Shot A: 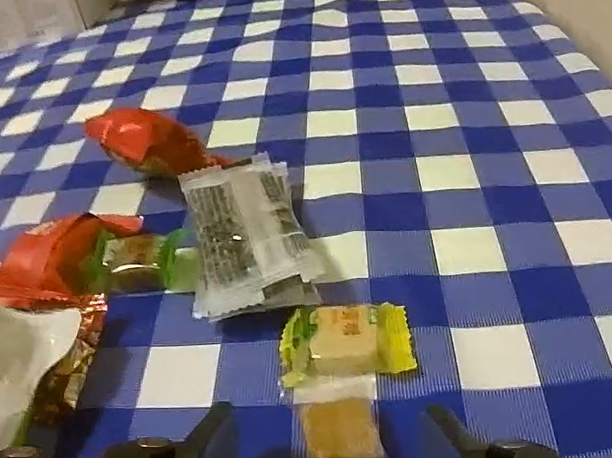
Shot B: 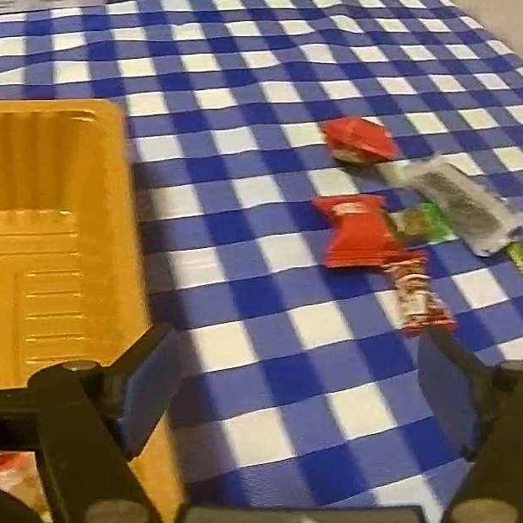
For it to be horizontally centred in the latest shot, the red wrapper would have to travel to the left.
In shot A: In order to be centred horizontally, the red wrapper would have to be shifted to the right.
